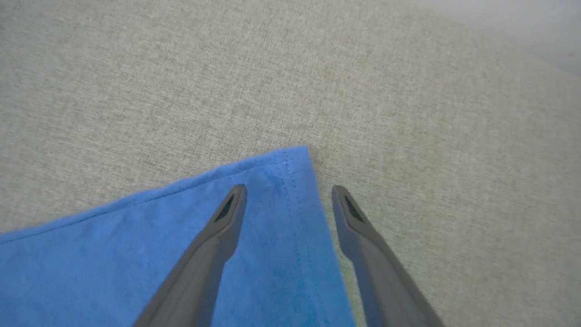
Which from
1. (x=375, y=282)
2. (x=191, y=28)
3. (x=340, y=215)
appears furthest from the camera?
(x=191, y=28)

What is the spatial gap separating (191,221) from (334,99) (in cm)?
10.2

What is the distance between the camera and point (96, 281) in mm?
101

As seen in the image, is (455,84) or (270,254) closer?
(270,254)

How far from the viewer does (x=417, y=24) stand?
0.152 m

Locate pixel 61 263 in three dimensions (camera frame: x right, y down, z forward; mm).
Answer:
(-107, 48, 100)

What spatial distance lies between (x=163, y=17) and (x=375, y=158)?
151mm

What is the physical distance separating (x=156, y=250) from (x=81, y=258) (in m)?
0.035

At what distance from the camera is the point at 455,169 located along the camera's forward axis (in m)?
0.134

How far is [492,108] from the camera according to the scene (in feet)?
0.480

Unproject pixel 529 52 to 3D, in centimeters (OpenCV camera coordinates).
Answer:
(18.8, -8.5, 16.2)

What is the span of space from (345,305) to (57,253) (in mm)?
140

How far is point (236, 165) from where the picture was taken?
0.117 meters

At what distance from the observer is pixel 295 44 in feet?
0.448

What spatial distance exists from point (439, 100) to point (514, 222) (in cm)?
9.0

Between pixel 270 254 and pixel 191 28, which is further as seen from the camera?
pixel 191 28

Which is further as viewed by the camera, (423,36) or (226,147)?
(423,36)

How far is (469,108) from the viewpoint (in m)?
0.144

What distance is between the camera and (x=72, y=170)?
0.367 feet

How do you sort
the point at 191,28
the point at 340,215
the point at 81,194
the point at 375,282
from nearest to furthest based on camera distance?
1. the point at 375,282
2. the point at 340,215
3. the point at 81,194
4. the point at 191,28

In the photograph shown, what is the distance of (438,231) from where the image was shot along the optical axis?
12.6cm

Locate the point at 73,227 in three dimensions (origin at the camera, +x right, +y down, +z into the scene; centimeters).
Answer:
(-10.3, 3.1, 10.3)

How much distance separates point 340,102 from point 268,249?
9.1cm
